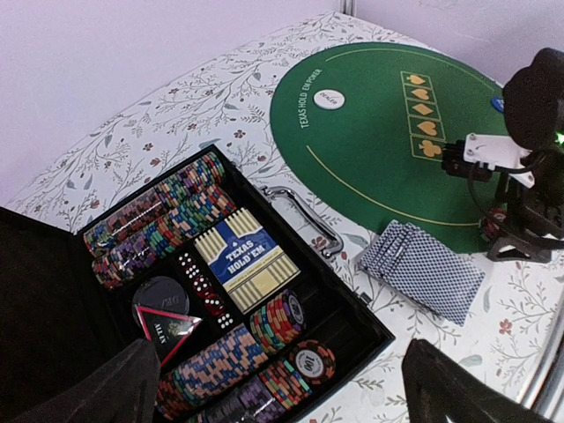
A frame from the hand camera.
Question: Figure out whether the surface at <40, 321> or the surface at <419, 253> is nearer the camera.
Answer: surface at <40, 321>

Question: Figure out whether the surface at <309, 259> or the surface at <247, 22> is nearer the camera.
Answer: surface at <309, 259>

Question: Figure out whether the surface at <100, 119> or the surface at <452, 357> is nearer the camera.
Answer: surface at <452, 357>

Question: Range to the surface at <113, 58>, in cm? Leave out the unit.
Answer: 41.0

